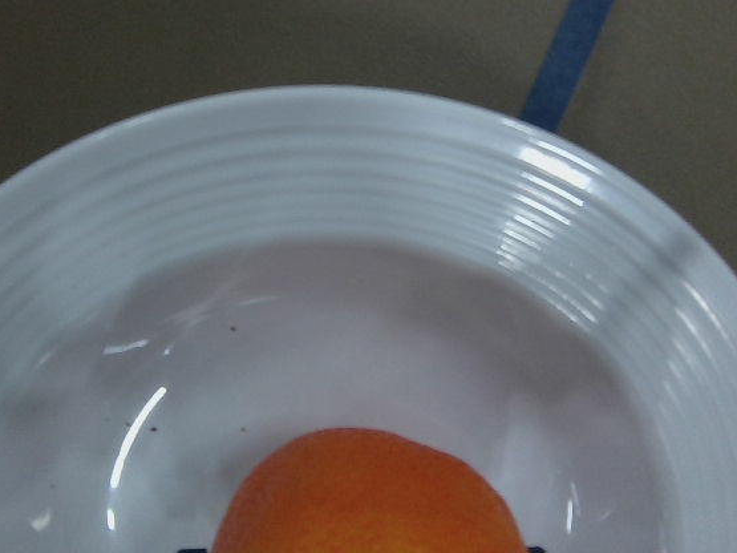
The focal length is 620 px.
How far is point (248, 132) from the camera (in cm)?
11.7
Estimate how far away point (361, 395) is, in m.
0.148
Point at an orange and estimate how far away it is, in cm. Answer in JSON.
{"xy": [337, 489], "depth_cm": 11.9}
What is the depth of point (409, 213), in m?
0.125
